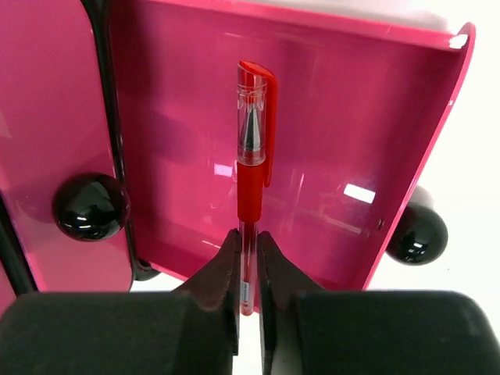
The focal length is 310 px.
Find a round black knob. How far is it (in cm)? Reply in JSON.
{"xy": [418, 233], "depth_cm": 14.0}
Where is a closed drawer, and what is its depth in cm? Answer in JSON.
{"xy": [47, 117], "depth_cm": 11.7}
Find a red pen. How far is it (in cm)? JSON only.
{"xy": [251, 156], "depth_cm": 10.8}
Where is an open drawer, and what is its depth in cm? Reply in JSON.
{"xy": [435, 131], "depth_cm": 10.5}
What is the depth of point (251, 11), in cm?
11.8
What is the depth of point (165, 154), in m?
0.207
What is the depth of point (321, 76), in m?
0.149
